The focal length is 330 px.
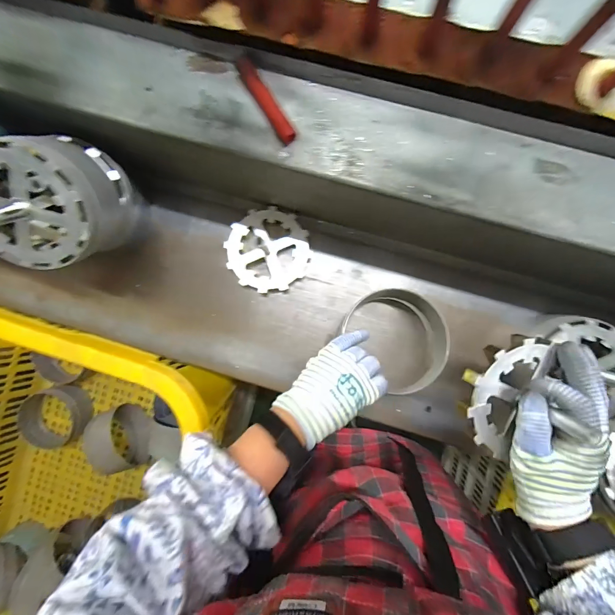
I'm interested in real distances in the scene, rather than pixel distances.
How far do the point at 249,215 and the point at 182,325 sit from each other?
0.209 metres

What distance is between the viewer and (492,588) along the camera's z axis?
0.320 meters

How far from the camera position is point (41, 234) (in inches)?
15.84

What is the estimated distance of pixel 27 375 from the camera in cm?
78.9

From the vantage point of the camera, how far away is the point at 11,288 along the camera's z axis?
0.531 m

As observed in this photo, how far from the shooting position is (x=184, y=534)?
9.91 inches

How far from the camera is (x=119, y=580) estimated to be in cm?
22.2

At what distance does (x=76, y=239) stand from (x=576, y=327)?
1.971 ft

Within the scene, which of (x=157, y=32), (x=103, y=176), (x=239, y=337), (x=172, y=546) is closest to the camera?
(x=172, y=546)

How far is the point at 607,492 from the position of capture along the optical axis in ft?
1.217

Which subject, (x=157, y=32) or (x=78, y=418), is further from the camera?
(x=78, y=418)

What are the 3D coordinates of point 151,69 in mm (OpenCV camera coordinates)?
(-156, -238, 329)

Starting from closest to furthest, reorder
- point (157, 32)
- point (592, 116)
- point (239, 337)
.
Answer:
point (592, 116) → point (157, 32) → point (239, 337)

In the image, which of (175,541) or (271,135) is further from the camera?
(271,135)

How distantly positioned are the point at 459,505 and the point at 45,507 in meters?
1.010

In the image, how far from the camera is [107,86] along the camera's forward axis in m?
0.339

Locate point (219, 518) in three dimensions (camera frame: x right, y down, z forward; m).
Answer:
(-0.073, 0.174, 0.271)

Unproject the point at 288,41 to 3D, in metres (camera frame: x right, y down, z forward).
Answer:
(-0.018, -0.244, 0.302)

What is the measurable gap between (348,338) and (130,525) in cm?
27.2

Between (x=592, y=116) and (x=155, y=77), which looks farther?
(x=155, y=77)

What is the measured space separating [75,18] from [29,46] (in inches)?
2.24

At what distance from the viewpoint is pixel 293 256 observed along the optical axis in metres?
0.486

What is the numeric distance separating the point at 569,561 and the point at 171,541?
0.334 meters
